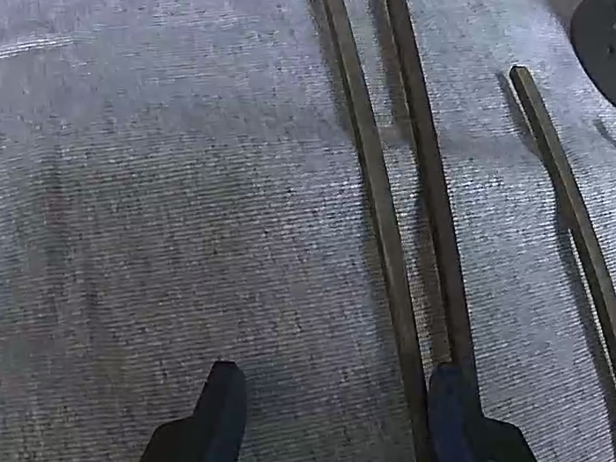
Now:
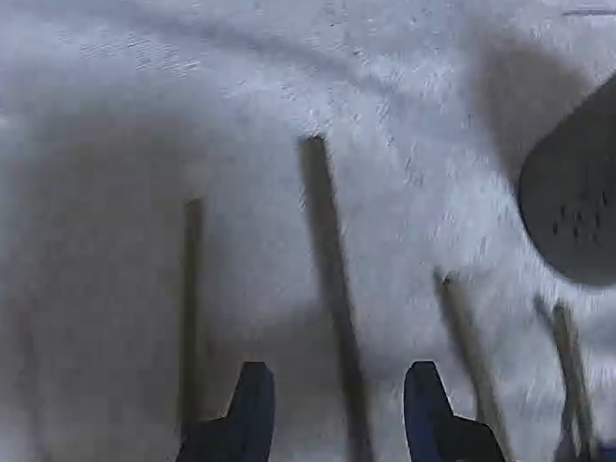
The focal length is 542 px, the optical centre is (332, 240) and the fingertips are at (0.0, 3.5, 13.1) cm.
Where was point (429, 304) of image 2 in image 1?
[495, 102]
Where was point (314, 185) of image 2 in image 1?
out of view
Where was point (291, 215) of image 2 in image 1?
[358, 2]
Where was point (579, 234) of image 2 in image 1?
out of view
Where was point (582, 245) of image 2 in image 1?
out of view
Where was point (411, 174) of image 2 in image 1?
[468, 0]
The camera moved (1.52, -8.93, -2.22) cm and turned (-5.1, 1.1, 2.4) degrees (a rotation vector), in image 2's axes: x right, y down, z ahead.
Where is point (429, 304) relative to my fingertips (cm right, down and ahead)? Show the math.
Match in image 1: (495, 102)
Lens distortion: small
With the camera's turn undone = (495, 102) rotated by (5.1, -1.1, -2.4) degrees = (481, 44)
Parallax in y = 44 − 304 = -260 px
Pixels from centre = 44 − 240 = -196 px
Depth = (focal length × move down − pixels from centre × move ahead) ÷ parallax = (542 × (-8.93) − (-196) × (-2.22)) ÷ (-260) = (-4840.06 − 435.12) ÷ (-260) = -5275.18 ÷ (-260) = 20.3 cm
Right of the camera = (x − centre x) × depth ÷ focal length = (429 − 332) × 20.3 ÷ 542 = 3.6 cm
Down from the camera = (y − centre y) × depth ÷ focal length = (304 − 240) × 20.3 ÷ 542 = 2.4 cm
From the fingertips = (right, down, depth) − fingertips = (3.6, 2.4, 20.3) − (0.0, 3.5, 13.1) = (3.6, -1.1, 7.2) cm
Is that point where the fingertips would close? no
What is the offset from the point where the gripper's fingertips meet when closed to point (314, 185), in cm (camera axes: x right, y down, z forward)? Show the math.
Match in image 1: out of view, so can't triangulate
Depth ≈ 20.0 cm
Right of the camera = (x − centre x) × depth ÷ focal length = (314 − 332) × 20.0 ÷ 542 = -0.7 cm
Down from the camera = (y − centre y) × depth ÷ focal length = (185 − 240) × 20.0 ÷ 542 = -2.0 cm
From the fingertips = (right, down, depth) − fingertips = (-0.7, -2.0, 20.0) − (0.0, 3.5, 13.1) = (-0.7, -5.5, 6.9) cm
Is that point where the fingertips would close? no
